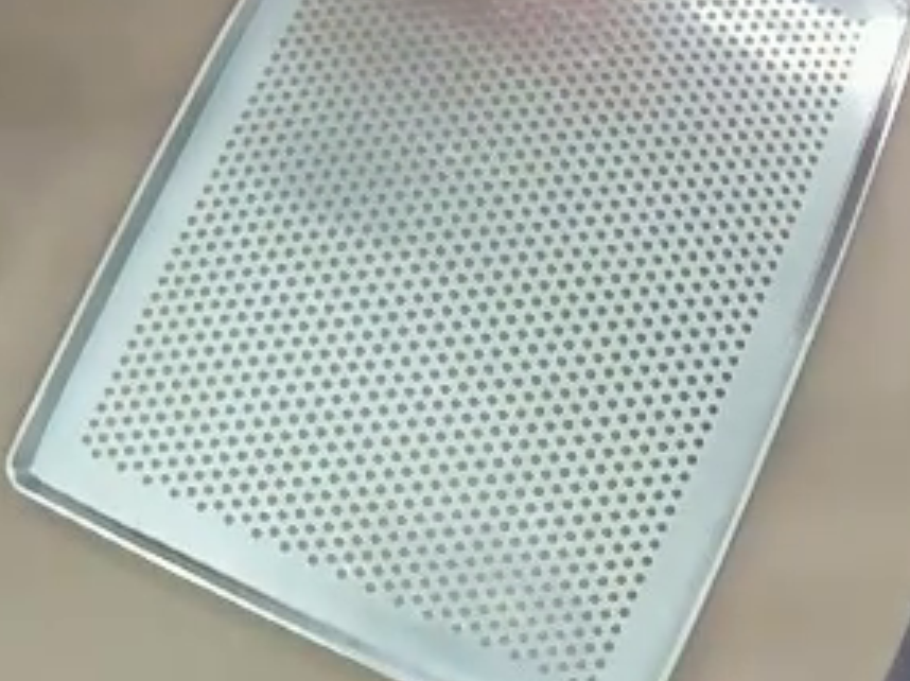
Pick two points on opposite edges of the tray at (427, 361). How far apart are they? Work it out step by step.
Actual size ≈ 30.9 cm
Edges: (183, 108), (787, 393)
Size in pixels = √((787 - 183)² + (393 - 108)²) = 668 px
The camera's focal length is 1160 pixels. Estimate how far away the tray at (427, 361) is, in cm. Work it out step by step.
Distance = focal length × actual size / size in pixels = 1160 × 30.9 / 668 = 53.7 cm
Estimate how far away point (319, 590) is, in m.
0.50
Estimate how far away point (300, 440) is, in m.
0.51
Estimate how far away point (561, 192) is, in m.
0.51
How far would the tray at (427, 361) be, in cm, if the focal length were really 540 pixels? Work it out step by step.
Distance = focal length × actual size / size in pixels = 540 × 30.9 / 668 = 25.0 cm
